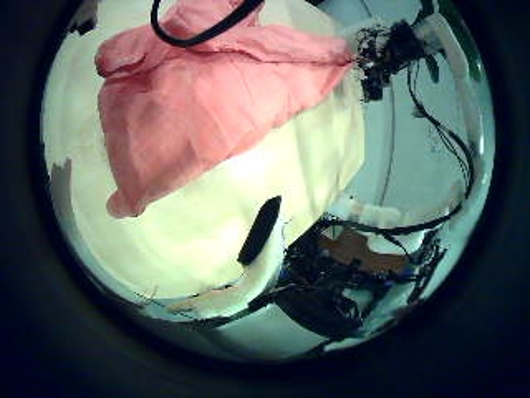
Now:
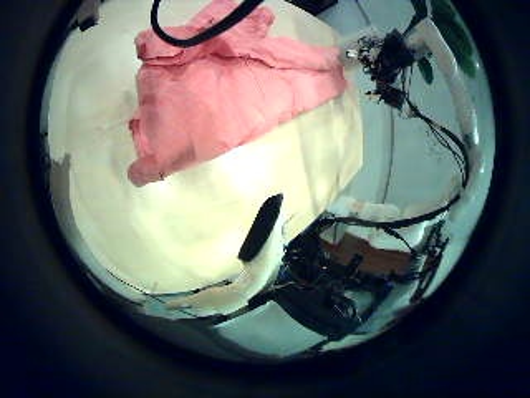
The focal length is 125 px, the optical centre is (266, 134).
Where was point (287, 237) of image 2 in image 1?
[286, 241]
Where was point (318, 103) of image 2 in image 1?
[317, 101]
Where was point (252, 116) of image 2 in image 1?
[238, 123]
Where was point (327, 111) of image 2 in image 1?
[326, 110]
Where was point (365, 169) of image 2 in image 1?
[365, 168]
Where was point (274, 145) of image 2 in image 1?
[267, 151]
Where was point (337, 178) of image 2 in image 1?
[336, 178]
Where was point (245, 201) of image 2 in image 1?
[238, 212]
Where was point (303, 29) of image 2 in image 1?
[299, 15]
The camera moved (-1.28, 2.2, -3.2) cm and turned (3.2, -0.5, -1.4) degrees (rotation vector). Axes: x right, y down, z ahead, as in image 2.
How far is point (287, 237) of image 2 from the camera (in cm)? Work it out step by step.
Match in image 1: (286, 241)
Lens distortion: too large to triangulate
Depth ≈ 30.0 cm
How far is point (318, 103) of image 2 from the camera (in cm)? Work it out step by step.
Match in image 1: (317, 101)
Lens distortion: small
Without the rotation = (317, 101) rotated by (-3.2, 0.5, 1.4) degrees = (318, 110)
Parallax in y = 110 - 103 = 7 px, too small to triangulate
Depth ≈ 34.4 cm
